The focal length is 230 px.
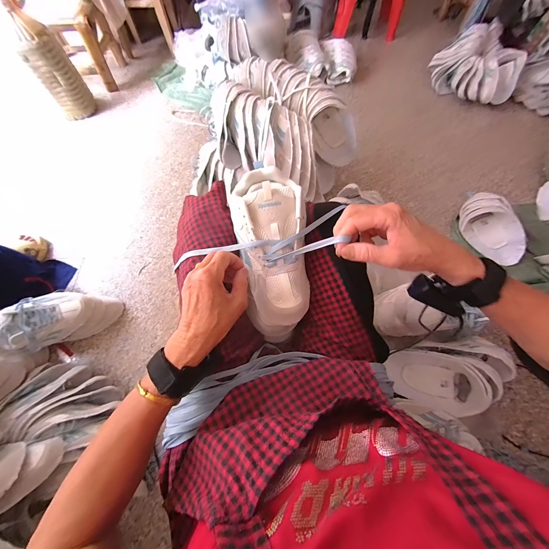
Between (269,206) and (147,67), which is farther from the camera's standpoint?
(147,67)

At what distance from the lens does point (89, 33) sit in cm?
106.7

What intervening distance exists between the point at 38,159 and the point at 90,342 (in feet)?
3.185

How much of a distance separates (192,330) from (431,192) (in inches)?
45.07

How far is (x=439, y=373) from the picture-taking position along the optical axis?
0.666m

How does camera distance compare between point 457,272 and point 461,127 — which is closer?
point 457,272

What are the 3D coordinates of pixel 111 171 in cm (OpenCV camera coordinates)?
(-74.6, -47.2, 106.5)

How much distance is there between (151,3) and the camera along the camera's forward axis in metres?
1.186

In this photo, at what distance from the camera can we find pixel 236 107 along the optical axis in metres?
0.648

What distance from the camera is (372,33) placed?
144.9 cm

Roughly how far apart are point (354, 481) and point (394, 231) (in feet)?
0.780

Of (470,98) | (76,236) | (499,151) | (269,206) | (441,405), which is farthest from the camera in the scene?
(470,98)

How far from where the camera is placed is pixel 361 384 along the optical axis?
30.1 centimetres

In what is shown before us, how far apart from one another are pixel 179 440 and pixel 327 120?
93.3cm

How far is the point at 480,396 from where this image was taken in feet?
1.873

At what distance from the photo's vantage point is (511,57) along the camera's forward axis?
111.5 centimetres

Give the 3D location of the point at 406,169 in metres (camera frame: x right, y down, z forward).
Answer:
(0.598, -0.476, 1.055)

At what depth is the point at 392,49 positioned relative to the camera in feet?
4.943

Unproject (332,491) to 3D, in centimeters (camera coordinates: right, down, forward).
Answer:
(4.5, 16.8, 17.9)

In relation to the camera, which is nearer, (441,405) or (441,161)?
(441,405)

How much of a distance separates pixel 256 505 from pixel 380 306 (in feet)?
2.136

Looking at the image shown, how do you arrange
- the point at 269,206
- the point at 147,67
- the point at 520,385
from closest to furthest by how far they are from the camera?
the point at 269,206, the point at 520,385, the point at 147,67

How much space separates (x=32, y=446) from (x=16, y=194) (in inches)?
40.90
